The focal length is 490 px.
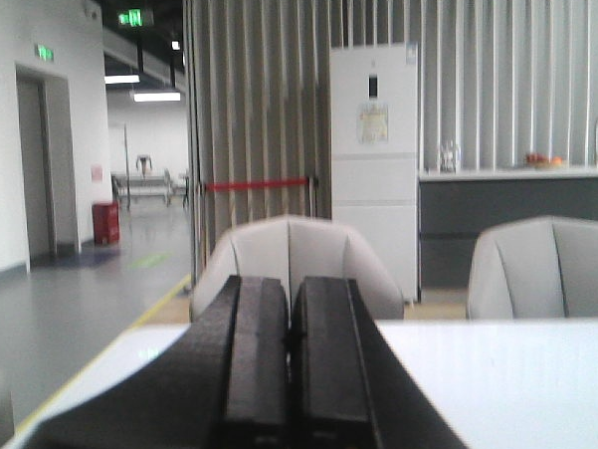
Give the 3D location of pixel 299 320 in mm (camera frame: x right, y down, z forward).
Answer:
(0, 20, 101)

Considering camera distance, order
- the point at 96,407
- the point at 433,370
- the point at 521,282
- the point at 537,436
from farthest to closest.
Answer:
the point at 521,282
the point at 433,370
the point at 537,436
the point at 96,407

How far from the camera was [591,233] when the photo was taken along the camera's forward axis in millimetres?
1148

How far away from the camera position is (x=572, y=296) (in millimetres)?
1130

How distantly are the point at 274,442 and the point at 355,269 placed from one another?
45.12 inches

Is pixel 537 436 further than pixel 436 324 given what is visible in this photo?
No

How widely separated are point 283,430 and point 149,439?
1.9 cm

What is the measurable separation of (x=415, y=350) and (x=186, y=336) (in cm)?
77.1

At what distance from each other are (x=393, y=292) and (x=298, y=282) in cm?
24.5

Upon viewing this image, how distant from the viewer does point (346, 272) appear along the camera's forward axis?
1215 millimetres

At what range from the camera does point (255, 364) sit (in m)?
0.084

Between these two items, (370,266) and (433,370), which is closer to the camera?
(433,370)

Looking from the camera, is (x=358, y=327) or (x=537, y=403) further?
(x=537, y=403)

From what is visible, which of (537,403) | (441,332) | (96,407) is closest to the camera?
(96,407)

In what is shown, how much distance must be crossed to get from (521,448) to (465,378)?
167 millimetres

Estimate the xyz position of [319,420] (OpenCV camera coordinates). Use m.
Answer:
(0.003, 0.028, 0.071)

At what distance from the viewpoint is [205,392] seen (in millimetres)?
74

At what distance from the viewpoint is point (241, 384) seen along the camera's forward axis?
7.9 centimetres

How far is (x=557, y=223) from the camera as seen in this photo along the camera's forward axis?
118.0cm

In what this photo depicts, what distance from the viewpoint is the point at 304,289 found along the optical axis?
110mm

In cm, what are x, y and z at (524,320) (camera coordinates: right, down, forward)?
(49.9, 21.0, 110.5)

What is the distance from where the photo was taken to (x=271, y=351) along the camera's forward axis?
0.089 metres

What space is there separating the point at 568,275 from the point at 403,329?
0.492 m
